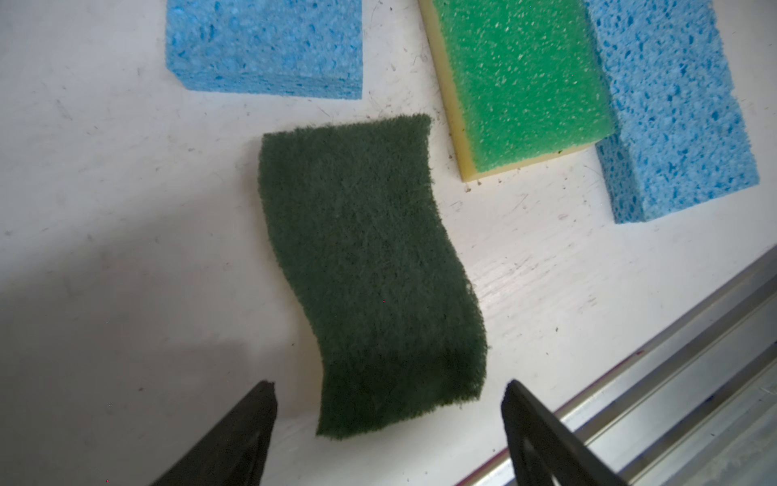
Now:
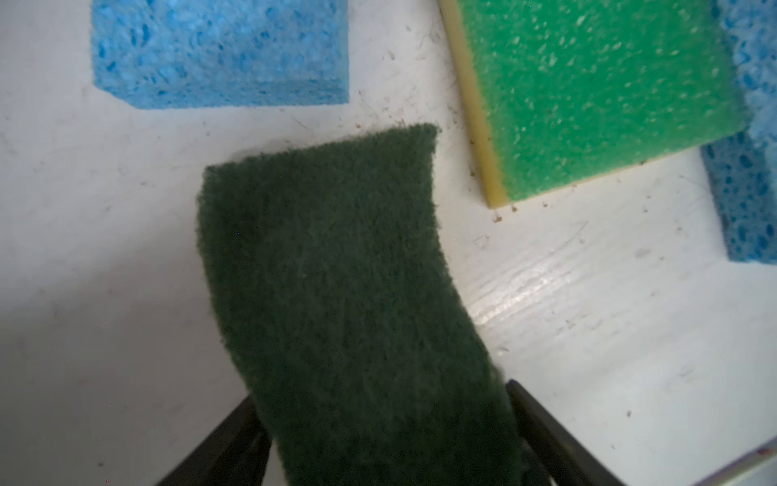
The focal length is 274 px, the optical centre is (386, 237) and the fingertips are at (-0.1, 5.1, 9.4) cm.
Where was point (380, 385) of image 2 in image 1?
[392, 293]
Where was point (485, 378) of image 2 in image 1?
[463, 288]
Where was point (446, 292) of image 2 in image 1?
[438, 228]
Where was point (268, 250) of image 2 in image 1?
[311, 196]
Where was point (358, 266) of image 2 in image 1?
[378, 209]
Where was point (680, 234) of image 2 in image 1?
[585, 205]
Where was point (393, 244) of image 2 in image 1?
[402, 195]
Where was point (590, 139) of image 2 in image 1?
[527, 133]
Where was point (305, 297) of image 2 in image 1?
[339, 231]
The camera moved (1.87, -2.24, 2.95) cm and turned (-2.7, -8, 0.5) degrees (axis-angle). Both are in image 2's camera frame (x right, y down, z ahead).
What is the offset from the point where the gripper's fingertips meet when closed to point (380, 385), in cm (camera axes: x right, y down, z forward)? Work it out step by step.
Match in image 1: (392, 293)
Lens distortion: small
Corrected for the turn = (392, 293) rotated by (2.7, 8, -0.5) degrees = (431, 280)
Disparity in y = 280 − 385 = -105 px
Pixels from centre = 280 − 237 = 43 px
Depth = (focal length × move down − pixels from centre × move ahead) ÷ disparity = (274 × (-2.24) − 43 × 2.95) ÷ (-105) = (-613.76 − 126.85) ÷ (-105) = -740.61 ÷ (-105) = 7.1 cm
Right of the camera ≈ -0.2 cm
Down from the camera ≈ 3.6 cm
Offset = (right, down, depth) − fingertips = (-0.2, 3.6, 7.1) − (-0.1, 5.1, 9.4) = (-0.1, -1.5, -2.3) cm
Would the fingertips close on that exact spot? no
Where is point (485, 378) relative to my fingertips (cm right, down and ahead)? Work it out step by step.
Match in image 1: (463, 288)
Lens distortion: small
Corrected for the turn = (463, 288) rotated by (2.7, 8, -0.5) degrees = (506, 276)
Disparity in y = 276 − 378 = -102 px
Pixels from centre = 276 − 237 = 39 px
Depth = (focal length × move down − pixels from centre × move ahead) ÷ disparity = (274 × (-2.24) − 39 × 2.95) ÷ (-102) = (-613.76 − 115.05) ÷ (-102) = -728.81 ÷ (-102) = 7.1 cm
Right of the camera ≈ 2.6 cm
Down from the camera ≈ 3.5 cm
Offset = (right, down, depth) − fingertips = (2.6, 3.5, 7.1) − (-0.1, 5.1, 9.4) = (2.7, -1.6, -2.3) cm
Would the fingertips close on that exact spot? no
